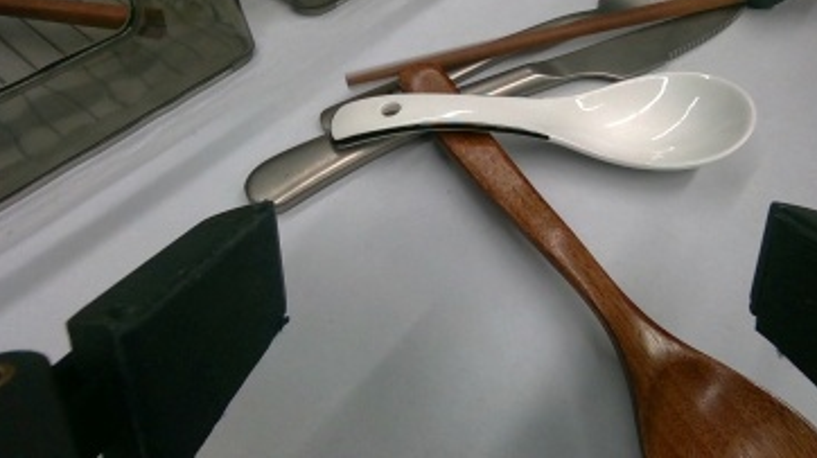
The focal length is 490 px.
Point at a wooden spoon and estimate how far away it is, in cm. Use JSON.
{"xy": [707, 416], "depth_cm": 10.4}
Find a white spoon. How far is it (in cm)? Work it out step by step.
Pixel: (669, 120)
Opposite edges: (332, 120), (754, 120)
Apparent span = 754 − 332 = 422 px
Real span ≈ 13.3 cm
Depth = focal length × real span / apparent span = 490 × 13.3 / 422 = 15.4 cm
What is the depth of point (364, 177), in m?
0.157
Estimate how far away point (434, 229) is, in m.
0.147
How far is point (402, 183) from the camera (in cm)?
15.7
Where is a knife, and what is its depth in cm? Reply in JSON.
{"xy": [310, 165], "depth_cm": 15.3}
